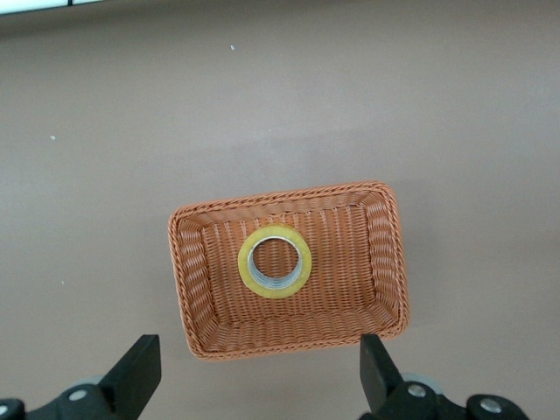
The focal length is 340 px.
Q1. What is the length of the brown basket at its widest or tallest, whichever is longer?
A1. 35 centimetres

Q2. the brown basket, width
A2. 24 centimetres

